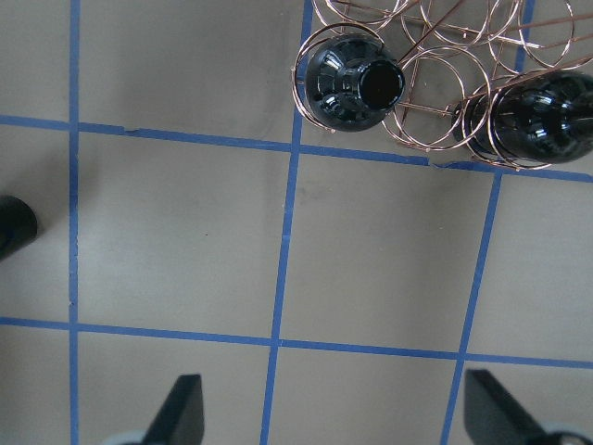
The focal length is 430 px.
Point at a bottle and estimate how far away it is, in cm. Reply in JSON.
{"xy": [355, 82], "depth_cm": 23.4}
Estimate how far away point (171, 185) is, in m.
0.490
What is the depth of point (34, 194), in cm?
48.7
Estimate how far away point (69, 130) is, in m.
0.474
